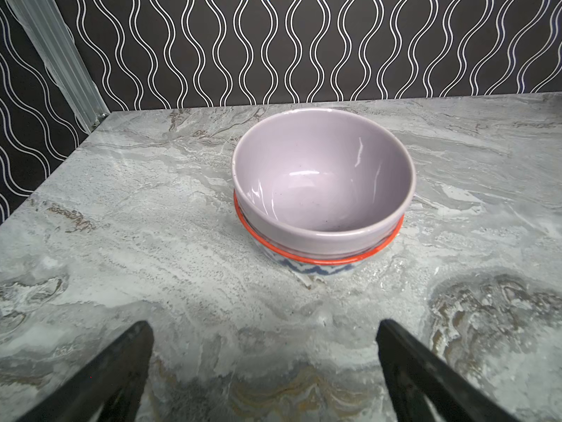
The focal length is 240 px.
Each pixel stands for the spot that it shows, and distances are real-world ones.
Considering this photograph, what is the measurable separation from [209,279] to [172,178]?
0.14 m

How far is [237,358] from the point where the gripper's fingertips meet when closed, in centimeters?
7.3

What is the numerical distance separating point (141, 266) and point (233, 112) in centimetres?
27.3

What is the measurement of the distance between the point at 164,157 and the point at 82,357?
0.21 m

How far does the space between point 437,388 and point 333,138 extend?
16.0 cm

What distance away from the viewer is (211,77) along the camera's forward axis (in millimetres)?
397

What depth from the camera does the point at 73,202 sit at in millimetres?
243

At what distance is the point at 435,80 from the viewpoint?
438 mm

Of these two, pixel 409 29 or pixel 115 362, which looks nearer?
pixel 115 362

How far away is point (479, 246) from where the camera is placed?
0.21 meters

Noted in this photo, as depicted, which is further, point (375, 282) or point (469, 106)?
point (469, 106)

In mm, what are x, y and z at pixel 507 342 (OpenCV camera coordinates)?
(141, 77, 163)

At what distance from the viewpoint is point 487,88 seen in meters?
0.45

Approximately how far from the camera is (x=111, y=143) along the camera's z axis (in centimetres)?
32.1

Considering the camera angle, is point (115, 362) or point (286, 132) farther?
point (286, 132)

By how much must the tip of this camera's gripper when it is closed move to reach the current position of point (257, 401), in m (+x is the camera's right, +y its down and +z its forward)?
(-0.007, 0.055, 0.043)

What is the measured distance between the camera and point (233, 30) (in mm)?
358

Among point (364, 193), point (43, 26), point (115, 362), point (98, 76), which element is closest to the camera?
point (115, 362)

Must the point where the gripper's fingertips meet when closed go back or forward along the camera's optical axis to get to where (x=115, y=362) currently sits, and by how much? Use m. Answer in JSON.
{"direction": "back", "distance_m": 0.024}

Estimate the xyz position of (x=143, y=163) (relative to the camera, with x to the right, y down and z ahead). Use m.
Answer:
(-0.176, -0.057, 0.289)

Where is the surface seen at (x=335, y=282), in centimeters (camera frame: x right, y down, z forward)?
(4.1, 5.0, 18.7)

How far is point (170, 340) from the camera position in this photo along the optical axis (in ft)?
0.52

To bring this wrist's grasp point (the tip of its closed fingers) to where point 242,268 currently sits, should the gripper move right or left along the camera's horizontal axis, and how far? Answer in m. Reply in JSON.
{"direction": "left", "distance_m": 0.025}

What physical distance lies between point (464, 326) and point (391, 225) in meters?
0.10

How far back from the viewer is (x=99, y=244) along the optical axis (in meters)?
0.21

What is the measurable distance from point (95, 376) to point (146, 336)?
0.03 m

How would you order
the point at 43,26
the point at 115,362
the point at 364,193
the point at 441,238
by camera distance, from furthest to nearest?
the point at 43,26, the point at 441,238, the point at 364,193, the point at 115,362
